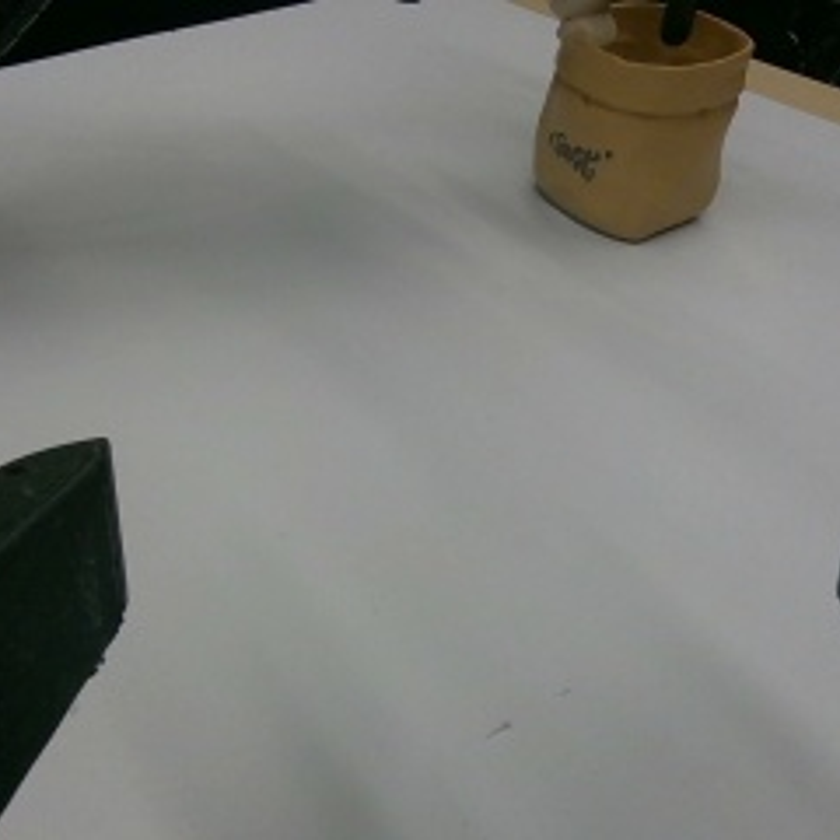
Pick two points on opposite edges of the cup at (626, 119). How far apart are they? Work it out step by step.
True size: about 7.7 cm
Opposite edges: (542, 110), (727, 130)
Apparent size = sqrt((727 - 542)^2 + (130 - 110)^2) = 186 px
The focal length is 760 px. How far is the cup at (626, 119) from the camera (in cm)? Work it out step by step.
Depth = focal length * true size / apparent size = 760 * 7.7 / 186 = 31.5 cm
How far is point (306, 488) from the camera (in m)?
0.237
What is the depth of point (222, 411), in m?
0.261
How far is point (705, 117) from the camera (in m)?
0.299
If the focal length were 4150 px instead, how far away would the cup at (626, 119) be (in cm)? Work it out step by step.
Depth = focal length * true size / apparent size = 4150 * 7.7 / 186 = 171.8 cm
